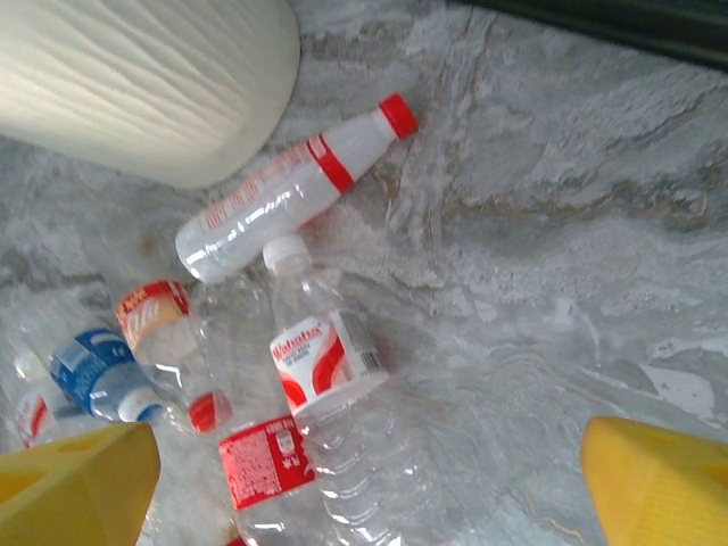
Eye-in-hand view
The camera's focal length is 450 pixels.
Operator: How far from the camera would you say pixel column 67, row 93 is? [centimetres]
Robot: Around 27.7 cm.
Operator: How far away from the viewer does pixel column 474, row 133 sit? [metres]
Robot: Close to 0.308 m.
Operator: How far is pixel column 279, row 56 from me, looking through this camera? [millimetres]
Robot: Close to 373 mm.
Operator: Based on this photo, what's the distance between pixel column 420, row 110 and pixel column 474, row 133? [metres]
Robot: Straight line: 0.049 m.
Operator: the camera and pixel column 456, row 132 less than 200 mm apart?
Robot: No.
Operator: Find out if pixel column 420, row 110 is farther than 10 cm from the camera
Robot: Yes.
